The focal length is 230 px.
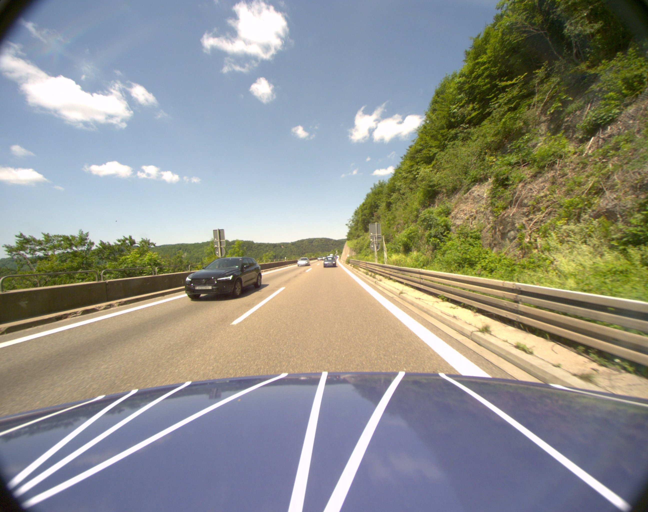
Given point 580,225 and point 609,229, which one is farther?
point 580,225

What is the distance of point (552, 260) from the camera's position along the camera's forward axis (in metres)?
6.64

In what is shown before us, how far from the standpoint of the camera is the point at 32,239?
1319 cm

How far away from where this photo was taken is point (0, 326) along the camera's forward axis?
537 cm

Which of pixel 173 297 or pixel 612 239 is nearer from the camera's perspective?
pixel 612 239

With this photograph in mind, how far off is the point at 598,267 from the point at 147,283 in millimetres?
14140

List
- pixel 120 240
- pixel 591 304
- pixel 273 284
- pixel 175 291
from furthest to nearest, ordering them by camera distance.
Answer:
pixel 120 240 → pixel 273 284 → pixel 175 291 → pixel 591 304

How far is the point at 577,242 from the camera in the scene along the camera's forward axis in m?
5.84

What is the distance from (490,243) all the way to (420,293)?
492 cm

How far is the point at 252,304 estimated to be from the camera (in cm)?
818

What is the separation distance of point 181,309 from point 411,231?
57.6ft

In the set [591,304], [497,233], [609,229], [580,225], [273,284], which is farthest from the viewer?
[273,284]

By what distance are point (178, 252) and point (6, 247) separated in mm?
12098

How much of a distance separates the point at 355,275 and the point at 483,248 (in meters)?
9.17

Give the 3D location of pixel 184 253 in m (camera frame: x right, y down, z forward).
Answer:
(-15.36, -0.51, 24.80)

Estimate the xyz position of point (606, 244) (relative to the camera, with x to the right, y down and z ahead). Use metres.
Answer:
(6.60, -0.33, 5.35)

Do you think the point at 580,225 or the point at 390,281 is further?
the point at 390,281

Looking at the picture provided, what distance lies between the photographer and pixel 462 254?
9.37 metres

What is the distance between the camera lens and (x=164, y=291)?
1074 centimetres

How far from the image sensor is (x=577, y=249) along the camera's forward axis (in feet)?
19.8

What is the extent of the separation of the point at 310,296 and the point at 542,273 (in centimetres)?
754

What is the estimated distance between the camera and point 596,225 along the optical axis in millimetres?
5852

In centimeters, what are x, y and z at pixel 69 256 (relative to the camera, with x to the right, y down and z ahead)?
(-1574, -15, 1402)
